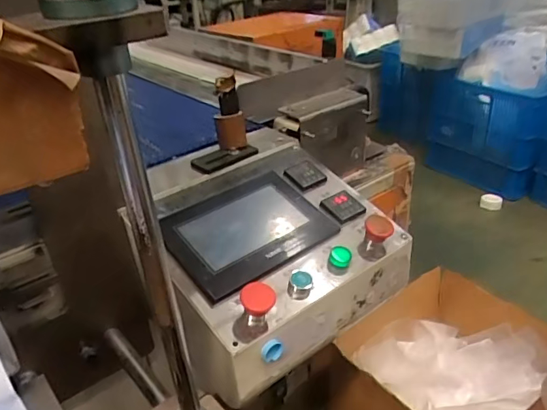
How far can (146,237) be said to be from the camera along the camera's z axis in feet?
1.172

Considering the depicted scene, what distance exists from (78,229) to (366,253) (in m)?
0.374

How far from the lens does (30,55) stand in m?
0.234

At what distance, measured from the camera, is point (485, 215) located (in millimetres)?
2144

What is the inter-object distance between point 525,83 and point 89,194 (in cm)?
207.2

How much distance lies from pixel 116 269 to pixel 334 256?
0.295m

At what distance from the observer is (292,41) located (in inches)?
48.00

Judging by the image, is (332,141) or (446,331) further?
(446,331)

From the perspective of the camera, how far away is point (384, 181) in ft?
3.230

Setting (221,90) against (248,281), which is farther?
(221,90)

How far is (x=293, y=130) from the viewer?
86.0 centimetres

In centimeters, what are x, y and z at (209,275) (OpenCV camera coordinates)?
(-7.6, 8.5, 56.6)

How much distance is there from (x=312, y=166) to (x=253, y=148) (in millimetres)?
104

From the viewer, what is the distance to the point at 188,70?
1283 mm

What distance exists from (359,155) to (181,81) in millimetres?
471

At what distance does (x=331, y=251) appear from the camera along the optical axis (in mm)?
607

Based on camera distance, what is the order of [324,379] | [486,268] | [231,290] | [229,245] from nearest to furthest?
[231,290], [229,245], [324,379], [486,268]

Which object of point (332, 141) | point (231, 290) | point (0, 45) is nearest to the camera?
point (0, 45)

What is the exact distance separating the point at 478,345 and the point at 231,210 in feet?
2.233

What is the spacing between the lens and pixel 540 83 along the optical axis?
206.5 centimetres

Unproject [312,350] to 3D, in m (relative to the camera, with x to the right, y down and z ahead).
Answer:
(0.050, 0.185, 0.595)

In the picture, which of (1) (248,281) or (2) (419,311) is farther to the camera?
(2) (419,311)

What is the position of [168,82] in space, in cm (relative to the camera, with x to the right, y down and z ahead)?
(-24.8, -28.9, 113.8)
